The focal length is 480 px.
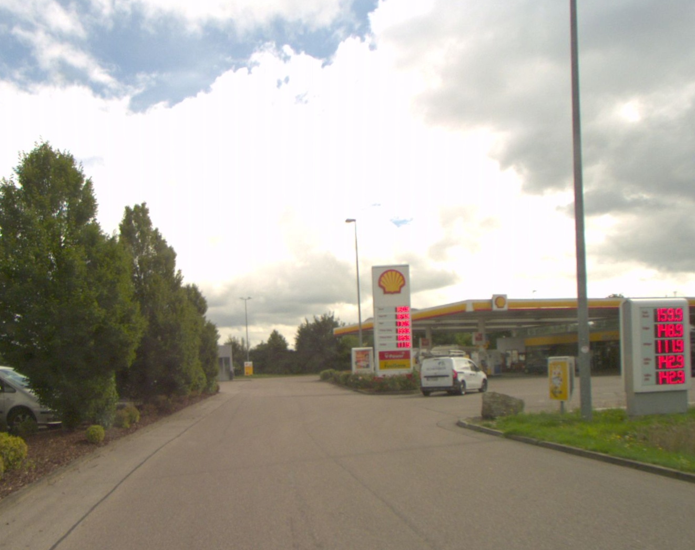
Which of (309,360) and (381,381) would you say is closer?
(381,381)

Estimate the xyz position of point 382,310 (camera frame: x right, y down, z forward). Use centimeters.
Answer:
(173, 208, 2874)

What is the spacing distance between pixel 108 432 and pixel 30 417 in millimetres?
2025

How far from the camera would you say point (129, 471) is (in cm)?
688

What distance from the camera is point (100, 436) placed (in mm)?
7995

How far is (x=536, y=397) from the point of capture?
818 inches

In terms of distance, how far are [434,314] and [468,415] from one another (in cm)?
2610

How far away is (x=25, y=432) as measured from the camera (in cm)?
830

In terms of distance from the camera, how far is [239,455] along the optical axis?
8.35 m

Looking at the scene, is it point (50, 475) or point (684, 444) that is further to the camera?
point (684, 444)

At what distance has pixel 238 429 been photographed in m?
11.7

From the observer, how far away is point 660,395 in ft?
38.6

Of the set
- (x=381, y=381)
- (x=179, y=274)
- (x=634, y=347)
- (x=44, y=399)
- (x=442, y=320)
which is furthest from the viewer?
(x=442, y=320)

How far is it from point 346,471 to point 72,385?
18.1 feet

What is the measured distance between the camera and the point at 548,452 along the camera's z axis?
8.84 meters

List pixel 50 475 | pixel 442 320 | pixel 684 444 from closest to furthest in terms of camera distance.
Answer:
pixel 50 475, pixel 684 444, pixel 442 320

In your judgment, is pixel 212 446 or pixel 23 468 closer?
pixel 23 468

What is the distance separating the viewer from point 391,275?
2906 cm

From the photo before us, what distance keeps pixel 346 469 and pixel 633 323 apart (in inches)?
302

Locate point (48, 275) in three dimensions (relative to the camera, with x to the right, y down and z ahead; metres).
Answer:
(-5.52, -0.13, 8.04)

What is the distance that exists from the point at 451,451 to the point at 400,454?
3.52ft

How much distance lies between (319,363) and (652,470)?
71.5 metres

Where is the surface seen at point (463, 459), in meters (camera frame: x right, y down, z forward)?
(1.88, 3.06, 8.28)
